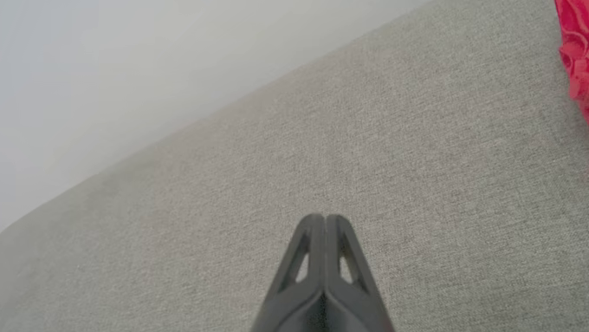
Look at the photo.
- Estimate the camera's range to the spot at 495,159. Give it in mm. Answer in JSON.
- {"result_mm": 217}
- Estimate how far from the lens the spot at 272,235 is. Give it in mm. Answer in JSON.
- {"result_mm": 275}
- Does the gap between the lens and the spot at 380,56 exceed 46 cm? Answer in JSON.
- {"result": false}
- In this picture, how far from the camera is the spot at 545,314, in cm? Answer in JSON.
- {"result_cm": 16.4}
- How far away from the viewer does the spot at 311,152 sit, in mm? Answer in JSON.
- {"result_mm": 303}
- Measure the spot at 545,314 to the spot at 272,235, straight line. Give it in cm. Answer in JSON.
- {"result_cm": 15.8}
